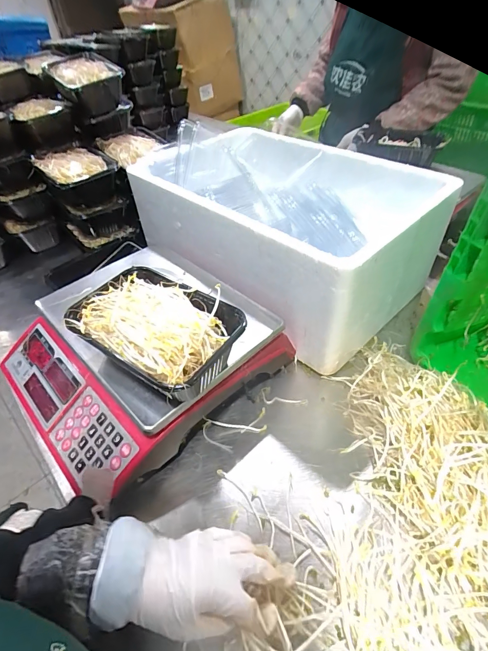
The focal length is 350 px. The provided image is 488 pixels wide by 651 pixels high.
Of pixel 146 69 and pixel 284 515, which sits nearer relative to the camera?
pixel 284 515

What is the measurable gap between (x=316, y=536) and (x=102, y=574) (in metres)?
0.21

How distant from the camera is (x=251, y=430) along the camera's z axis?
1.556ft

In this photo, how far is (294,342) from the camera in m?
0.52

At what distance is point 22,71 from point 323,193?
80.0 cm

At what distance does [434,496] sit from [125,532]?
0.31 meters

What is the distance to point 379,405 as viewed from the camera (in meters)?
0.46

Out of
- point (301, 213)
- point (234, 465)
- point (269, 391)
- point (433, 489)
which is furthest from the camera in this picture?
point (301, 213)

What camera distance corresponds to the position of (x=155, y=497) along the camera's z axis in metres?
0.41

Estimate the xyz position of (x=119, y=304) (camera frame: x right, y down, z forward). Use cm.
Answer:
(-13.2, -2.2, 37.6)

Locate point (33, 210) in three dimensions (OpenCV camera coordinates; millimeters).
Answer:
(-482, -263, 811)

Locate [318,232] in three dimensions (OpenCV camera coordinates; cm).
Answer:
(12.3, -15.4, 58.3)

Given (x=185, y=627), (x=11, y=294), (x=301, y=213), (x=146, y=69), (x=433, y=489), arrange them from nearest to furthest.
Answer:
1. (x=185, y=627)
2. (x=433, y=489)
3. (x=301, y=213)
4. (x=11, y=294)
5. (x=146, y=69)

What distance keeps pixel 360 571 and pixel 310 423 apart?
0.17m

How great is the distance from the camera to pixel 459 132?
131.4cm

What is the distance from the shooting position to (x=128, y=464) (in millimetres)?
380

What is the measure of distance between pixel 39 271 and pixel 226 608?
2.413 ft

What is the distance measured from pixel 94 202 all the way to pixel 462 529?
79.5 cm

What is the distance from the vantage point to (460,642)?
313mm

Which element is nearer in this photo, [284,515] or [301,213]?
[284,515]

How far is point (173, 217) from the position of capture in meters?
0.61

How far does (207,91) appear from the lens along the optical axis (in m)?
2.23

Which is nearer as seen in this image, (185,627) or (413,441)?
(185,627)
